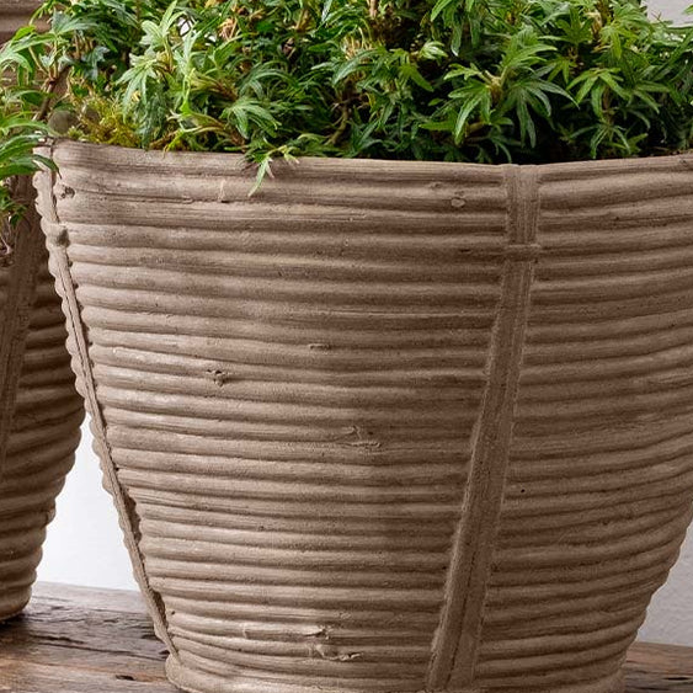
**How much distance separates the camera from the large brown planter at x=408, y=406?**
about 83.2 centimeters

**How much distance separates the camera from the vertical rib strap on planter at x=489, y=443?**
about 83.8 centimeters

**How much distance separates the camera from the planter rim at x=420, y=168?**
about 81.7 centimeters

